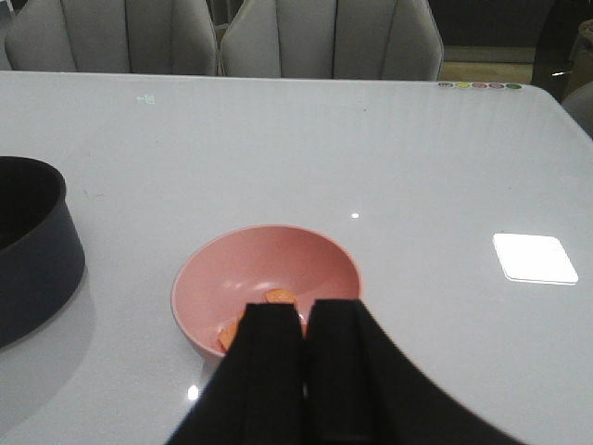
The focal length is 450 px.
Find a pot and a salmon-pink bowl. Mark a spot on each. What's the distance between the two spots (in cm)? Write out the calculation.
Pot: at (28, 251), depth ≈ 33.5 cm
Salmon-pink bowl: at (270, 269), depth ≈ 39.4 cm
Gap in the image plane ≈ 17.4 cm
Depth gap = 39.4 − 33.5 = 5.9 cm
Distance = √(gap in the image plane² + depth gap²) = √(17.4² + 5.9²) = 18.4 cm
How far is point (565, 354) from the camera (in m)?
0.350
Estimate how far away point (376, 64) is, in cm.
101.9
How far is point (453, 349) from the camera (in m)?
0.355
